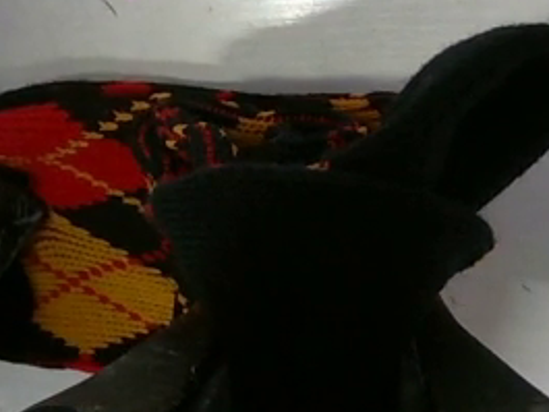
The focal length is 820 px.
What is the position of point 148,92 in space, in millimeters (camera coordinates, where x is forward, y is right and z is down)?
(166, -25, -23)

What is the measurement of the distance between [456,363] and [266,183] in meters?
0.03

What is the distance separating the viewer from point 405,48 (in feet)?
0.46

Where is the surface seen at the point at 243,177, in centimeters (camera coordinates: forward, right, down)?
(9.1, -0.3, -0.3)

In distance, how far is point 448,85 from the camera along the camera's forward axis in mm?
101

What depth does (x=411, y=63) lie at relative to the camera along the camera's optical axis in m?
0.14

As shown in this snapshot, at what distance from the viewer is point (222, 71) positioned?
16.1 cm

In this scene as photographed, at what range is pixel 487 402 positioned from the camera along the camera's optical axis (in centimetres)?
7.8

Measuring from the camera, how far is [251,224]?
9.4 cm

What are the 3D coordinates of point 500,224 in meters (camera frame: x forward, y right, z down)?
(0.149, 0.042, 0.003)

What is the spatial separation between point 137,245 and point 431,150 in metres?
0.09

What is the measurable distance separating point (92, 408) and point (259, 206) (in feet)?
0.09

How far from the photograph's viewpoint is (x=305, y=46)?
150 millimetres

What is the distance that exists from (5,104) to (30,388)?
10.1 cm

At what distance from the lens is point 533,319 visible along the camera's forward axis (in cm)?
15.7

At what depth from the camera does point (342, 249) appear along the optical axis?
0.09 meters

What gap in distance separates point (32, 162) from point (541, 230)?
4.16 inches

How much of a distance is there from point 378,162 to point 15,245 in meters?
0.11
